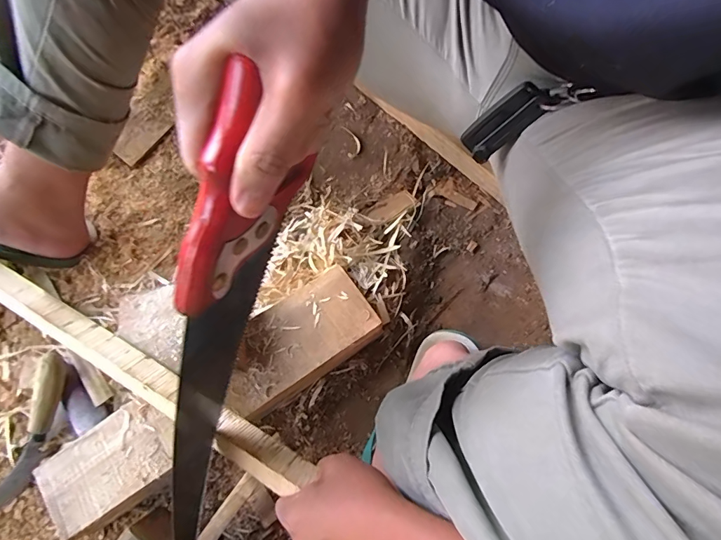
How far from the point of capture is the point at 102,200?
0.63m

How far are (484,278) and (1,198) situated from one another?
598 mm

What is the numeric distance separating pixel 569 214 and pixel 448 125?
278mm

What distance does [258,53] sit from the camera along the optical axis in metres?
0.18

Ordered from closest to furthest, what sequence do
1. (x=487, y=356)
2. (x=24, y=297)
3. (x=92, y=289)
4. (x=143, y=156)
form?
1. (x=487, y=356)
2. (x=24, y=297)
3. (x=92, y=289)
4. (x=143, y=156)

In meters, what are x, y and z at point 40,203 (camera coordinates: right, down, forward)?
(-0.374, -0.077, 0.498)

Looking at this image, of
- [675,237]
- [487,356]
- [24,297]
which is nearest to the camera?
[675,237]

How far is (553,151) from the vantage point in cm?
28.7

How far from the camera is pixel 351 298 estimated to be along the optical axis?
1.704 feet

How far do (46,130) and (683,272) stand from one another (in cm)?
55.7

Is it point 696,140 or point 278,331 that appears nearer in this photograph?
point 696,140

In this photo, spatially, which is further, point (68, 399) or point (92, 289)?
point (92, 289)

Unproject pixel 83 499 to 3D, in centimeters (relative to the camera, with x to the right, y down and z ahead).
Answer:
(-28.9, 24.0, 43.5)

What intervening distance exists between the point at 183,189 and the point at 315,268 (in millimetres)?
266

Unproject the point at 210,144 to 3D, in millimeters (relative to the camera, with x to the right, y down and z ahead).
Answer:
(-71, -60, 204)

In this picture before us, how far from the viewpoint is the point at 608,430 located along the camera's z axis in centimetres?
13.1

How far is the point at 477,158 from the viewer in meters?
0.36

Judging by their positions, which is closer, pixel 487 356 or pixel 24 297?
pixel 487 356

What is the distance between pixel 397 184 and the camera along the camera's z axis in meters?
0.63

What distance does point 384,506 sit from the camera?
286 millimetres

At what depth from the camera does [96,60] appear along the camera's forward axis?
16.80 inches

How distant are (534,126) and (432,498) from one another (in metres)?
0.27

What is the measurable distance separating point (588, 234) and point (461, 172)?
0.46 meters
